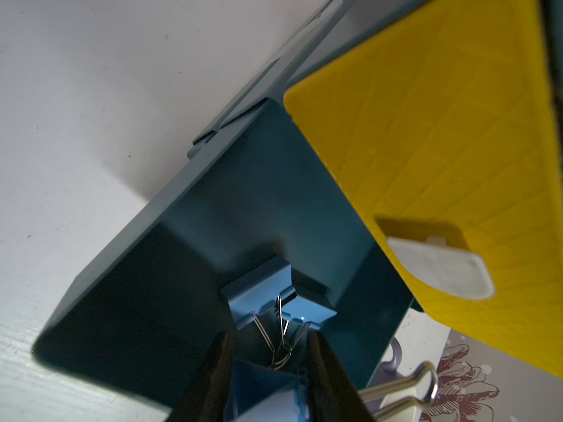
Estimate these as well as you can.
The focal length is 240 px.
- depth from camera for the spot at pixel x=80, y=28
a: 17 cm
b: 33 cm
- a
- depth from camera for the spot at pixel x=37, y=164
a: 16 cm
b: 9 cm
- a
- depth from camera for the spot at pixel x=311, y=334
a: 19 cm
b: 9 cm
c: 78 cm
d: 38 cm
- b
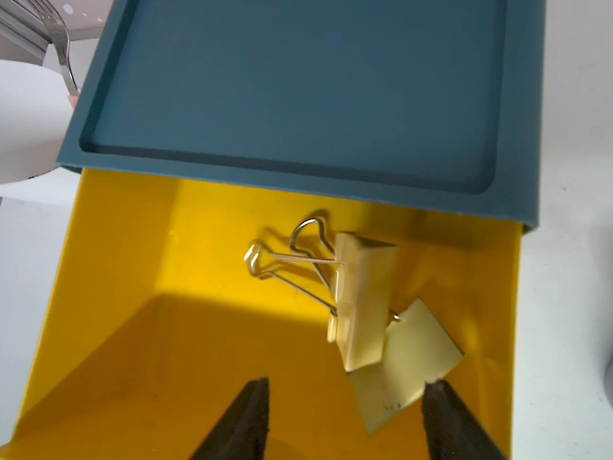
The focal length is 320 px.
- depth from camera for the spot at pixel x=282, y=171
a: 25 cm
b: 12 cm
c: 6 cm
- b
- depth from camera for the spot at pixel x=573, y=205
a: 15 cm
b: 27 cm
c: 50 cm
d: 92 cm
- b
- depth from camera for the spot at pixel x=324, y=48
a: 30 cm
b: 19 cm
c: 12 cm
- c
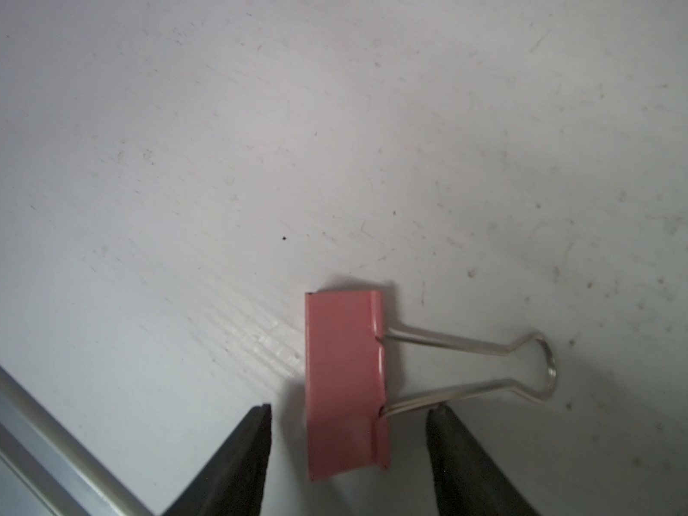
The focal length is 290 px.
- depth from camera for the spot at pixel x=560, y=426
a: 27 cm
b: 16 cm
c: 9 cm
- c
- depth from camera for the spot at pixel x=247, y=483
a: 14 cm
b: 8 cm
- b
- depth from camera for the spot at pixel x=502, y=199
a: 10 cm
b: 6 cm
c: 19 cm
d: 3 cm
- a
